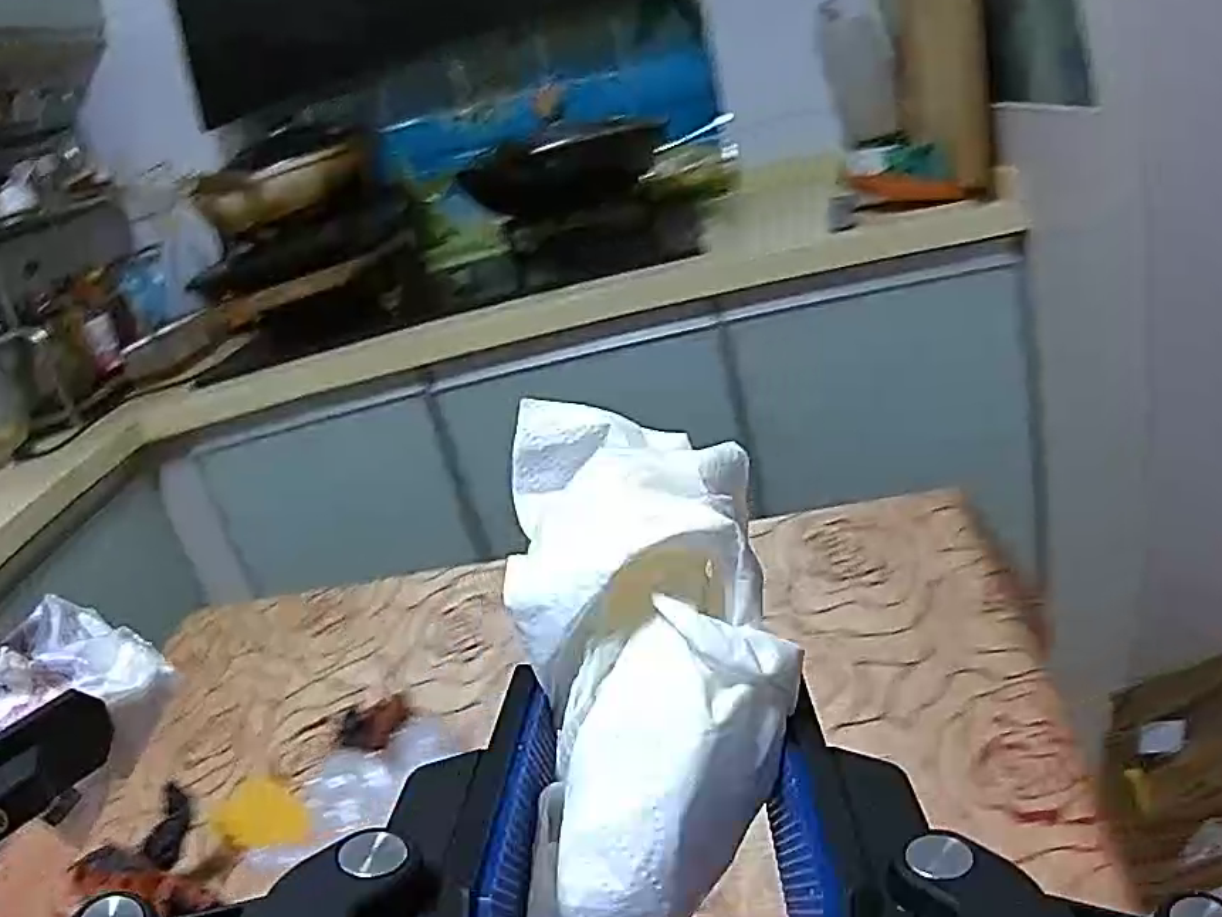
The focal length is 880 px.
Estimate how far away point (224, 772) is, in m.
0.483
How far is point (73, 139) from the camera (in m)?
1.273
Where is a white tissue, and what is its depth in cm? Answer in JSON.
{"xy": [636, 582], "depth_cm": 10.5}
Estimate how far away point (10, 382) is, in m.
1.133
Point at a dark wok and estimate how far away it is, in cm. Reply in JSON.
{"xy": [574, 166], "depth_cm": 108.6}
